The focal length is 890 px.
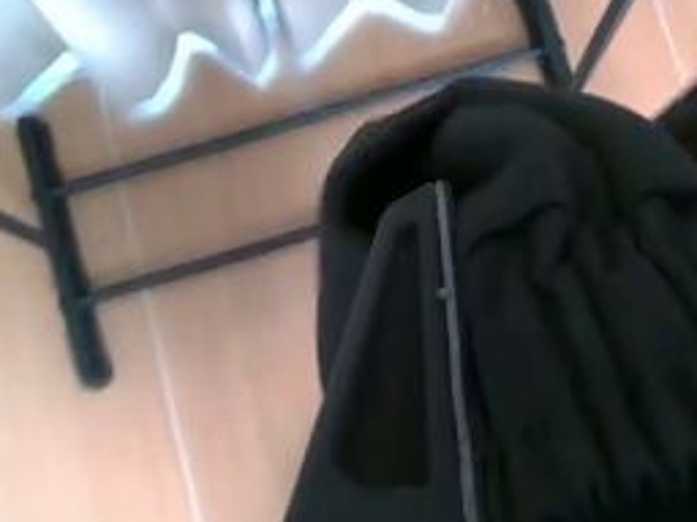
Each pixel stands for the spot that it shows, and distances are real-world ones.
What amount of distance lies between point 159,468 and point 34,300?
306 mm

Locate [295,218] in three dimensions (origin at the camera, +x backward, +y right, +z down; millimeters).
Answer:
(-1305, -74, -62)

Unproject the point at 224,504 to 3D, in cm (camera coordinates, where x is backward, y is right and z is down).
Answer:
(-125.0, -16.9, 33.7)

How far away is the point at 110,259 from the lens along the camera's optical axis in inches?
51.87

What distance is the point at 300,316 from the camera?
1.281 m

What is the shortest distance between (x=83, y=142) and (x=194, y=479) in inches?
20.54

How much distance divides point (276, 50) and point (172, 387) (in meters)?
0.521

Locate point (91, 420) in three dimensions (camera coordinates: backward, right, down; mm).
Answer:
(-1282, -359, 224)

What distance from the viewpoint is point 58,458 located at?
1276 mm

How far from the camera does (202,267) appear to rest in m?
1.297

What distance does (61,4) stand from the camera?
39.79 inches

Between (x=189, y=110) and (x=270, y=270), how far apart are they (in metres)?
0.274

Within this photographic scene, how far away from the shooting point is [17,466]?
4.196 feet

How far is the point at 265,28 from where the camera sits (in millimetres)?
1249

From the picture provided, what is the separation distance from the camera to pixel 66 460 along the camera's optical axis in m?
1.275

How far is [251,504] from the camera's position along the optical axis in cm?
124.7
